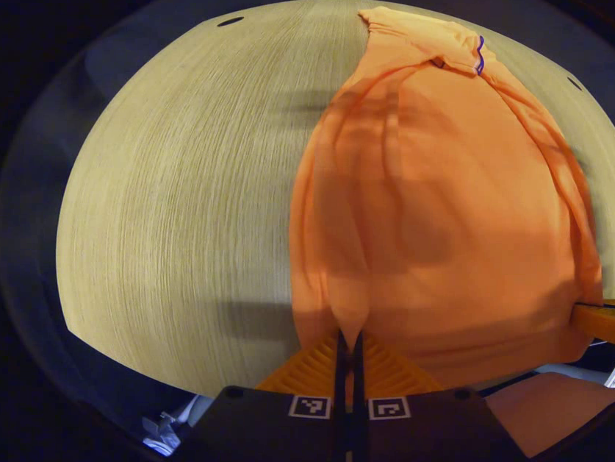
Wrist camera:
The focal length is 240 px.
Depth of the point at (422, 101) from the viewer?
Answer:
15.5 cm
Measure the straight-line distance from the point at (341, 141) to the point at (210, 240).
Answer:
11.8 cm
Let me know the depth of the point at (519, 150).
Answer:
13.8 cm
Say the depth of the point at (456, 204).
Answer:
13.6 cm
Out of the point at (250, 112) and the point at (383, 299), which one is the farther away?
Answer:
the point at (250, 112)
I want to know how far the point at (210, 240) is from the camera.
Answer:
15.3 cm
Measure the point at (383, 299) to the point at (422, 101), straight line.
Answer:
18.2 cm
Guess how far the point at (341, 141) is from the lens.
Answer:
15.2 cm
